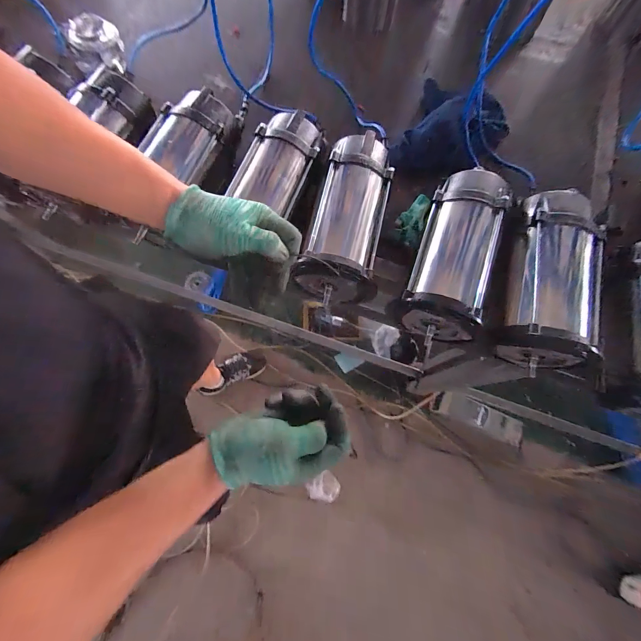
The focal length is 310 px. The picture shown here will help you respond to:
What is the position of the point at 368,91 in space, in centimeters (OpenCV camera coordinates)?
(14.6, -70.0, 94.0)

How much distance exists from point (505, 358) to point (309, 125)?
1.626 feet

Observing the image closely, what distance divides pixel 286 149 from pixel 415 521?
4.149 feet

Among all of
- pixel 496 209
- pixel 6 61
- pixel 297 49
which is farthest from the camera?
pixel 297 49

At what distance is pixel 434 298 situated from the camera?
0.407m

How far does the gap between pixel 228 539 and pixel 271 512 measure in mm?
170

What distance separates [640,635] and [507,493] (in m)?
0.601

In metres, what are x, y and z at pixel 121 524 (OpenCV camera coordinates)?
(-0.176, 0.181, 0.272)

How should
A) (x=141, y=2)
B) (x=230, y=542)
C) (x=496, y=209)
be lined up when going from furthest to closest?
(x=230, y=542) > (x=141, y=2) > (x=496, y=209)

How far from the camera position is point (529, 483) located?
121.2cm

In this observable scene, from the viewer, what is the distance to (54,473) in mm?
311

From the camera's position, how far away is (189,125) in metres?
0.513

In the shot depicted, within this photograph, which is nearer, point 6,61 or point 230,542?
point 6,61

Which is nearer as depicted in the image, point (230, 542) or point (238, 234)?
point (238, 234)

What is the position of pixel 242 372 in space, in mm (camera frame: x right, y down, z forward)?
(-316, 210, 1243)

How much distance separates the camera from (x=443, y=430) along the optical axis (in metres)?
1.200

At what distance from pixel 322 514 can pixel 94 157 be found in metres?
1.290

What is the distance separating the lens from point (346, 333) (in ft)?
4.278

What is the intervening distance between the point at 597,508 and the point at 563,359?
4.071ft

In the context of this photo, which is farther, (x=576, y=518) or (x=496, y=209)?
(x=576, y=518)

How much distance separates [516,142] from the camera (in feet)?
2.347

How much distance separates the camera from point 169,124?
51.5cm

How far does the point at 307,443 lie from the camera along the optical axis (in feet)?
0.962
